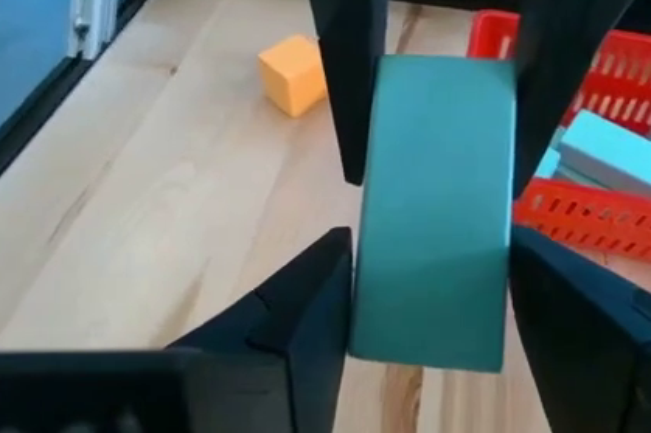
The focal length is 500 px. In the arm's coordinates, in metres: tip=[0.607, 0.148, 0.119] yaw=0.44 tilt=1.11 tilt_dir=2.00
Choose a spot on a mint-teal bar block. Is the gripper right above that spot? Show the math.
Mint-teal bar block: pixel (437, 182)
Where the gripper would land: (435, 246)
Gap right in the picture ≈ -0.002 m
Gap up in the picture ≈ 0.001 m
Picture right, in the arm's axes = (cos(yaw), sin(yaw)) = (cos(0.44), sin(0.44)) = (0.905, 0.426)
Picture up, in the arm's axes = (-sin(yaw), cos(yaw)) = (-0.426, 0.905)
Move = gap right × picture right + gap up × picture up = -0.002 × (0.905, 0.426) + 0.001 × (-0.426, 0.905) = (-0.002, 0.000) m
Target = tip + move = (0.607, 0.148) + (-0.002, 0.000) = (0.605, 0.148) m
Length of the move = √((-0.002)² + 0.000²) = 0.002 m
Lined up (within 0.02 m)? 0.002 < 0.02, so yes
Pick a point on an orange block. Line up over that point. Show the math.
Orange block: pixel (292, 76)
Where the gripper would land: (435, 246)
Gap right in the picture ≈ -0.061 m
Gap up in the picture ≈ 0.161 m
Picture right, in the arm's axes = (cos(yaw), sin(yaw)) = (cos(0.44), sin(0.44)) = (0.905, 0.426)
Picture up, in the arm's axes = (-sin(yaw), cos(yaw)) = (-0.426, 0.905)
Move = gap right × picture right + gap up × picture up = -0.061 × (0.905, 0.426) + 0.161 × (-0.426, 0.905) = (-0.124, 0.120) m
Target = tip + move = (0.607, 0.148) + (-0.124, 0.120) = (0.483, 0.268) m
Length of the move = √((-0.124)² + 0.120²) = 0.173 m
Lined up already (within 0.02 m)? 0.173 ≥ 0.02, so no
